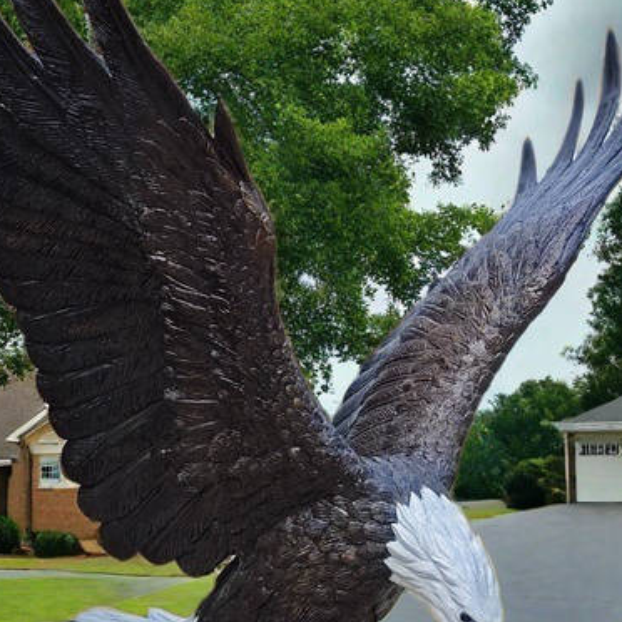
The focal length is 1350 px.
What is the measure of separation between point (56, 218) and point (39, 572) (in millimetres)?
21361

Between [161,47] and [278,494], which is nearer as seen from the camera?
[278,494]

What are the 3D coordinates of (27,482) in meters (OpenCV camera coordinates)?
(-6.76, 4.09, 31.85)

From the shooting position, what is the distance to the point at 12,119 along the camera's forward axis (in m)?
5.55

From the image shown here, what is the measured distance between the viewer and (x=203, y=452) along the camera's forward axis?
20.1 ft

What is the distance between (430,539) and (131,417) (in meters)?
1.49

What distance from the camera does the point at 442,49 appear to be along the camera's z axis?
11141 mm

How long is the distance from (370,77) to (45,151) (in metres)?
6.25

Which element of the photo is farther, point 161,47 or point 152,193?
point 161,47

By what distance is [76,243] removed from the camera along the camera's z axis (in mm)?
5817

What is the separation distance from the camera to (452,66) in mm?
11309

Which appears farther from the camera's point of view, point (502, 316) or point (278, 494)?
point (502, 316)

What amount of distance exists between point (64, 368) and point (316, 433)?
119 centimetres

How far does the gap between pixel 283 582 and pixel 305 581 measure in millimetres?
107

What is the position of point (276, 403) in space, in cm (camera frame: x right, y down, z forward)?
(-15, 41, 597)

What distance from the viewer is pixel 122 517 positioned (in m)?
6.47

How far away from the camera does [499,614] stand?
5.92 meters

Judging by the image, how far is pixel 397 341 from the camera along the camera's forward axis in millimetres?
7681

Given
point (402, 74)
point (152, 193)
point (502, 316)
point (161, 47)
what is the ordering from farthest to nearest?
point (402, 74), point (161, 47), point (502, 316), point (152, 193)

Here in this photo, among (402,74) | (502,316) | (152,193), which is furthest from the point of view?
(402,74)

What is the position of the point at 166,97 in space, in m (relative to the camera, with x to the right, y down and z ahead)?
(-0.56, -0.82, 5.19)

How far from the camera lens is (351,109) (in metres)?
10.5

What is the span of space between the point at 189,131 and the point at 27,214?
950 millimetres
